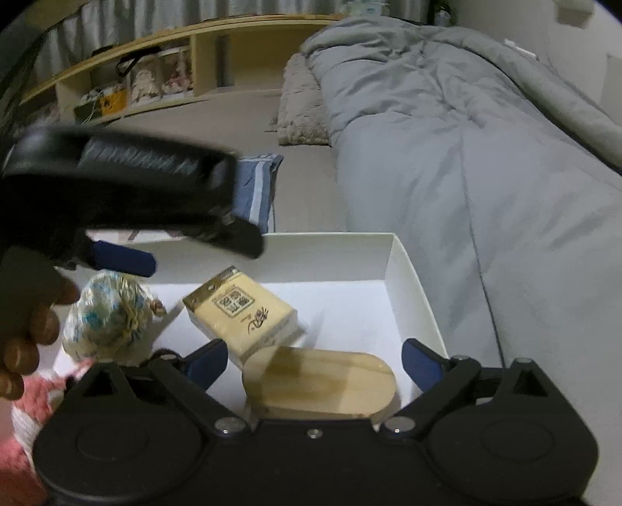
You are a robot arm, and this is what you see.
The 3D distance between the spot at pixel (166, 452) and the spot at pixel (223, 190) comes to 7 cm.
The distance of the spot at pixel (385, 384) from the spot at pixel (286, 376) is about 6 cm.
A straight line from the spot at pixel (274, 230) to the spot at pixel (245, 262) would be 11 cm long.
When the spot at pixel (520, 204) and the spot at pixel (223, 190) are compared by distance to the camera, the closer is the spot at pixel (223, 190).
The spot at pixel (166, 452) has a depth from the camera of 4 cm.
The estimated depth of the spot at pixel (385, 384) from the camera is 15 cm.
